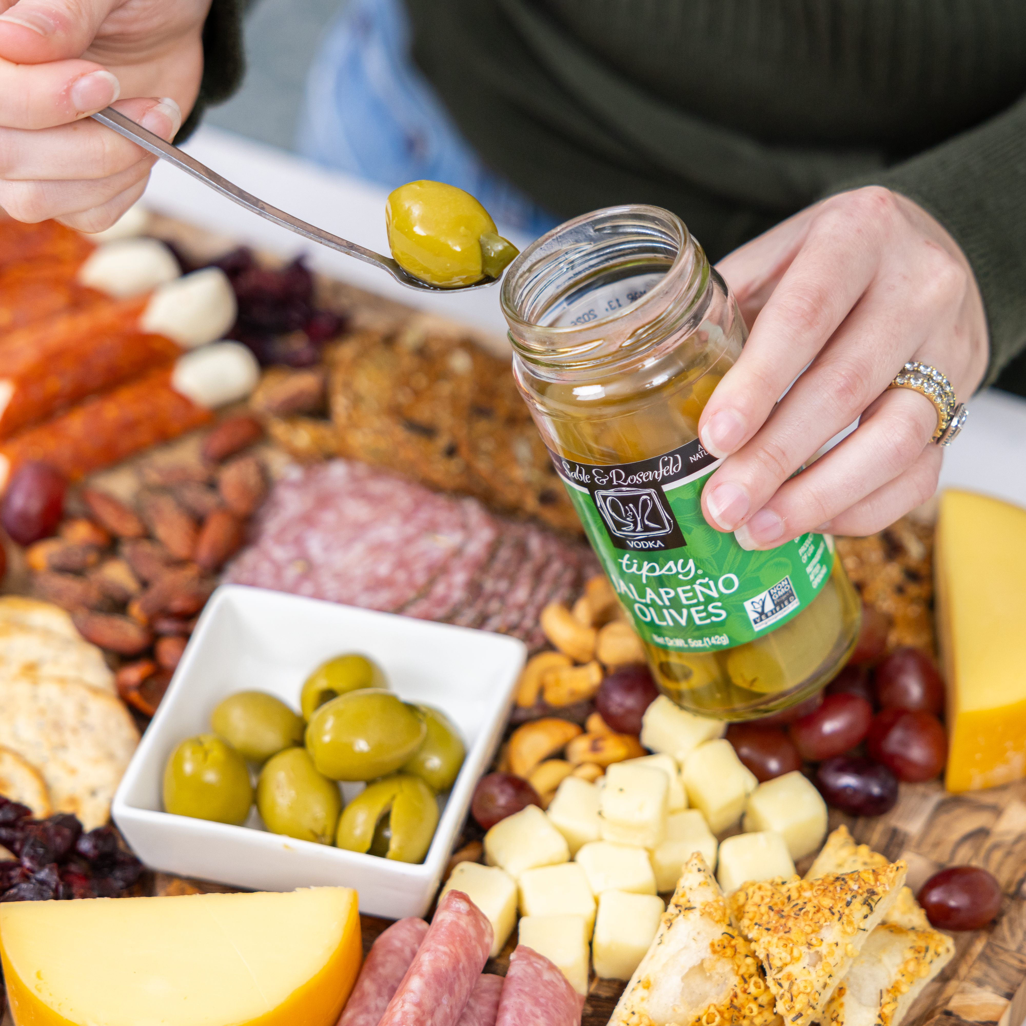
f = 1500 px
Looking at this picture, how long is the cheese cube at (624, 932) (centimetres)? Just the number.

2.4

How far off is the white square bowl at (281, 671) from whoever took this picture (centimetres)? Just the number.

47.6

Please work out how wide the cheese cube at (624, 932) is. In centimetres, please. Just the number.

1.6

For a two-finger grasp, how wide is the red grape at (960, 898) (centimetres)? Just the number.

1.7

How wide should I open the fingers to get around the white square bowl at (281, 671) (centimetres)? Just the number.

10.8

